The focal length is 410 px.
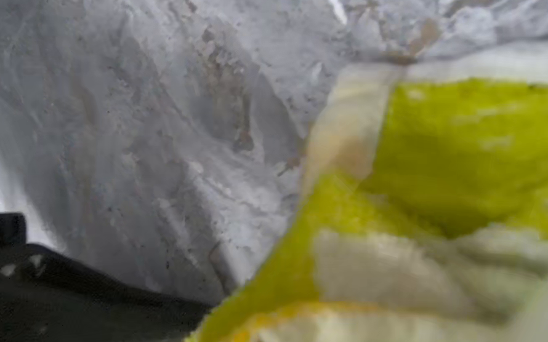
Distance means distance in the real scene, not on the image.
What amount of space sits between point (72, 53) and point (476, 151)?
0.557ft

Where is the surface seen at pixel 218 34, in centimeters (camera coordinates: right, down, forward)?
(-1.9, -4.0, 13.7)

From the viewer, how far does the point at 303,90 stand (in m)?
0.120

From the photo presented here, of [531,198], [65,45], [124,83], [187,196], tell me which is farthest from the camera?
[65,45]

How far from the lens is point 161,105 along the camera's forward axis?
0.495 feet

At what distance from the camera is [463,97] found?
3.86 inches

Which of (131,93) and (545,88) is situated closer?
(545,88)

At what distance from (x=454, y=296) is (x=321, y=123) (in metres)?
0.047

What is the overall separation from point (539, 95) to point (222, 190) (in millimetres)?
79

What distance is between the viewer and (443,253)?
92mm

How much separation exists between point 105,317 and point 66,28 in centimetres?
14.3

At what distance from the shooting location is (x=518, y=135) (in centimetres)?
9.3

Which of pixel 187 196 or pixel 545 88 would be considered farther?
pixel 187 196

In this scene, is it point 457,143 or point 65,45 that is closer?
point 457,143

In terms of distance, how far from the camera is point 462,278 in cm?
8.9

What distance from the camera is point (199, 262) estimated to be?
0.451ft

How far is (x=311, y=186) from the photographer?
0.109 meters

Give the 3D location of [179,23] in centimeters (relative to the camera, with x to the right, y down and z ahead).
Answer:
(-3.4, -4.8, 14.7)

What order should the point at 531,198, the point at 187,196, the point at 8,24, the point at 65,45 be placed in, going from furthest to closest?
the point at 8,24
the point at 65,45
the point at 187,196
the point at 531,198

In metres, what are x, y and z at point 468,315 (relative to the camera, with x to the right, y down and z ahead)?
(0.036, 0.026, 0.087)

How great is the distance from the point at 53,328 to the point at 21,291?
0.041ft

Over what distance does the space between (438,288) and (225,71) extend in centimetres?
8.4

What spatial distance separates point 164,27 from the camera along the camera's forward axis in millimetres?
151
